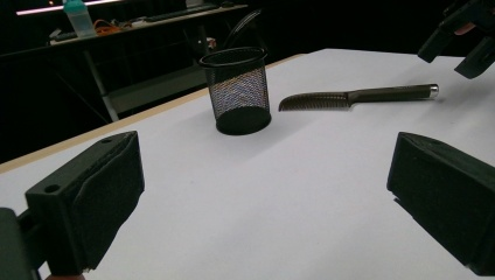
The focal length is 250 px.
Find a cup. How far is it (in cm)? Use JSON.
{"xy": [232, 67], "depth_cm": 30.4}
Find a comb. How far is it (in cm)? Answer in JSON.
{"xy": [315, 100], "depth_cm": 39.2}
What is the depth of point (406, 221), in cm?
19.8
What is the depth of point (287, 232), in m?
0.204
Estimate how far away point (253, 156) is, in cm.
30.4
